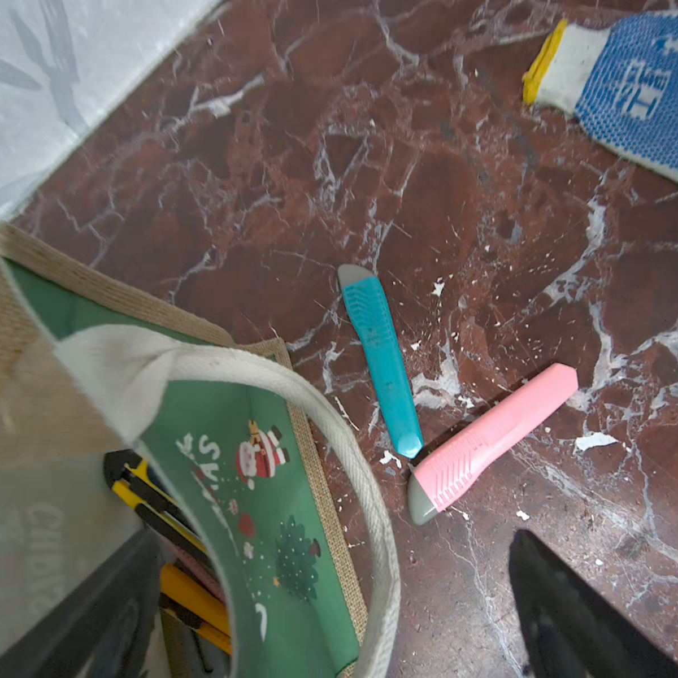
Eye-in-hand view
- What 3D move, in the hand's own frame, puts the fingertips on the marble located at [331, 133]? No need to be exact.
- Left 0.01 m, up 0.09 m, forward 0.35 m.
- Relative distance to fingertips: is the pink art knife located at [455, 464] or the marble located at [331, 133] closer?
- The pink art knife.
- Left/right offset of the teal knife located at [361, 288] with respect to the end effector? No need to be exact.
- Right 0.02 m.
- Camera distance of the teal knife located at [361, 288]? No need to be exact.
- 0.32 m.
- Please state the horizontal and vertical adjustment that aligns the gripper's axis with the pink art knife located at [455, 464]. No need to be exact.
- Right 0.09 m, down 0.12 m.
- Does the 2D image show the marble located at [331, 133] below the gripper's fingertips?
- No.
